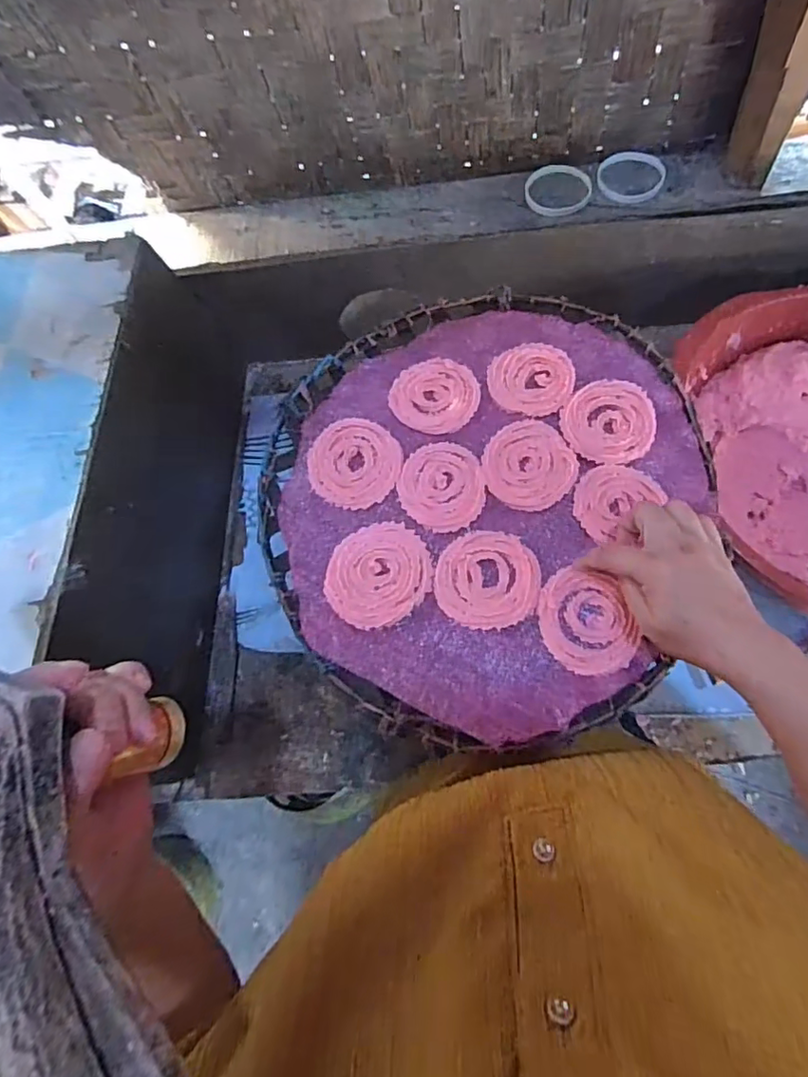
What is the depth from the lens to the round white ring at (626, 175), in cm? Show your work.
Edge pixels: (595, 176), (667, 176)
Actual size across the line of sight ≈ 9.7 cm
Size in the image = 667 - 595 = 72 px
Focal length ≈ 550 px
Distance = focal length × actual size / size in the image = 550 × 9.7 / 72 = 74.1 cm
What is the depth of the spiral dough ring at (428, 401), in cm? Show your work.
Edge pixels: (387, 396), (481, 396)
Actual size across the line of sight ≈ 8.6 cm
Size in the image = 481 - 387 = 94 px
Distance = focal length × actual size / size in the image = 550 × 8.6 / 94 = 50.3 cm
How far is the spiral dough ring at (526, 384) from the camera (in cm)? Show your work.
Edge pixels: (486, 381), (575, 381)
Actual size across the line of sight ≈ 8.2 cm
Size in the image = 575 - 486 = 89 px
Distance = focal length × actual size / size in the image = 550 × 8.2 / 89 = 50.7 cm
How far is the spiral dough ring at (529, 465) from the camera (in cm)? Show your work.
Edge pixels: (481, 464), (579, 464)
Actual size across the line of sight ≈ 8.4 cm
Size in the image = 579 - 481 = 98 px
Distance = focal length × actual size / size in the image = 550 × 8.4 / 98 = 47.1 cm
